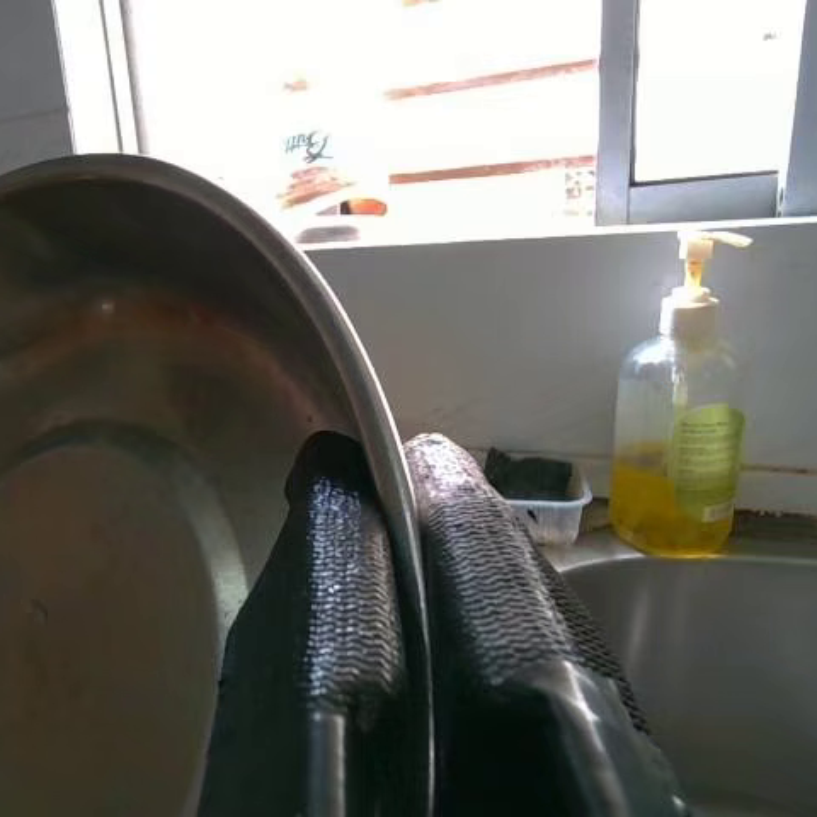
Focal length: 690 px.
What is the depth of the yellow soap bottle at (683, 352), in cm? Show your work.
Real size: about 19.7 cm
Edges: (670, 556), (691, 231)
Size in the image = sqrt((691 - 670)^2 + (556 - 231)^2) = 326 px
Depth = focal length * real size / size in the image = 690 * 19.7 / 326 = 41.7 cm
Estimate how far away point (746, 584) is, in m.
0.415
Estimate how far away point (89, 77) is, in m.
0.636
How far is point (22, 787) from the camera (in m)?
0.138
